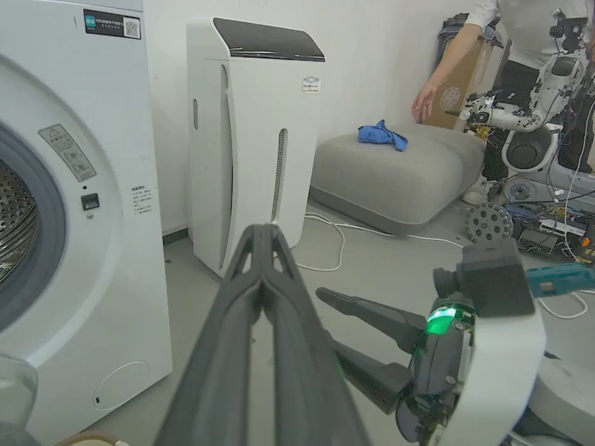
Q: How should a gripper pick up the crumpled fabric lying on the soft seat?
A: Pinch a raised fold and lift
Q: depth of the blue cloth seen at (x=383, y=134)
A: 4.7 ft
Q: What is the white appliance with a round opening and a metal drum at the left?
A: A washing machine
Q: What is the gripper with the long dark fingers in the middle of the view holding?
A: It isn't holding anything; its fingers are empty.
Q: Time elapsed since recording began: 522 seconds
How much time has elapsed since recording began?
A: 522 seconds have elapsed since recording began.
Q: How far is the grey cushion seen at (x=401, y=173) from where the picture was taken?
A: 4.1 ft
Q: How much distance separates the camera from point (x=382, y=207)?
A: 4.4 ft
